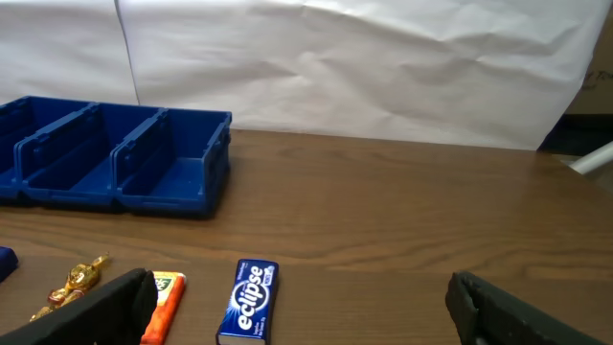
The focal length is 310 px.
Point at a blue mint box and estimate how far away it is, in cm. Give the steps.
Location: (247, 320)
Edges: (229, 300), (273, 307)
Apparent size = sqrt((273 - 229)**2 + (307 - 300)**2) = 45 px
True size ~ 3.5 cm
Depth = focal length * true size / apparent size = 310 * 3.5 / 45 = 24.1 cm
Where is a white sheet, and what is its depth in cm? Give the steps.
Location: (443, 71)
Edges: (135, 74), (582, 74)
Apparent size = 582 - 135 = 447 px
True size ~ 80.4 cm
Depth = focal length * true size / apparent size = 310 * 80.4 / 447 = 55.8 cm
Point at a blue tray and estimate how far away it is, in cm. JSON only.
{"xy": [101, 154], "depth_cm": 45.5}
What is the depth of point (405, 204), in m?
0.433
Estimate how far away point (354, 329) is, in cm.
26.6
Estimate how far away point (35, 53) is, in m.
0.557
